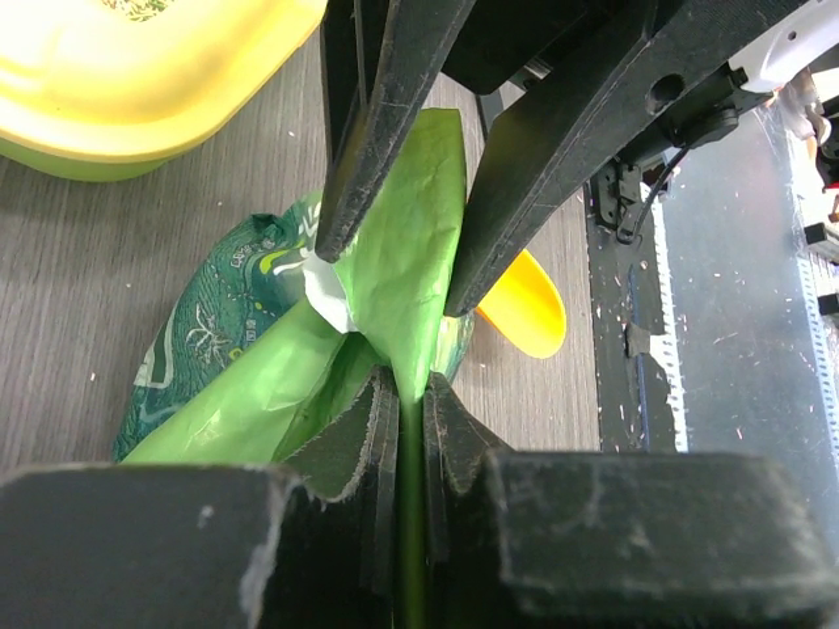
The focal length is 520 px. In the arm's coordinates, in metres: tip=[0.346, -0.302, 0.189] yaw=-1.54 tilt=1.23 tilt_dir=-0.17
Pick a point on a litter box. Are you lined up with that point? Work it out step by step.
Litter box: pixel (109, 95)
Spot straight below the gripper: (257, 426)
Error right in the image ≈ -0.092 m
Error up in the image ≈ 0.109 m
Image right, in the arm's axes = (cos(yaw), sin(yaw)) = (cos(-1.54), sin(-1.54)) = (0.031, -1.000)
Image up, in the arm's axes = (-sin(yaw), cos(yaw)) = (1.000, 0.031)
Move = error right * image right + error up * image up = -0.092 * (0.031, -1.000) + 0.109 * (1.000, 0.031) = (0.106, 0.095) m
Target = tip + move = (0.346, -0.302) + (0.106, 0.095) = (0.452, -0.207) m
Distance to move = sqrt(0.106^2 + 0.095^2) = 0.142 m
Lined up (within 0.02 m)? 0.142 >= 0.02, so no
